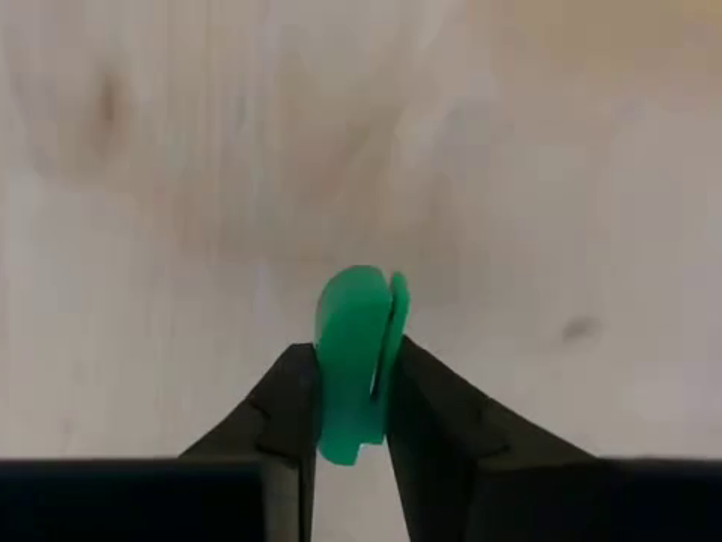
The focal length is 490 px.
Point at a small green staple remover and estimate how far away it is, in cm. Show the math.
Location: (360, 319)
Edge pixels: (334, 462), (371, 265)
Apparent span = sqrt((371 - 334)^2 + (462 - 265)^2) = 200 px
Real span ≈ 4.0 cm
Depth = focal length * real span / apparent span = 490 * 4.0 / 200 = 9.8 cm
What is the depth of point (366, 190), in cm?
11.8
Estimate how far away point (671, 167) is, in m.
0.11
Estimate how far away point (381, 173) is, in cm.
11.7
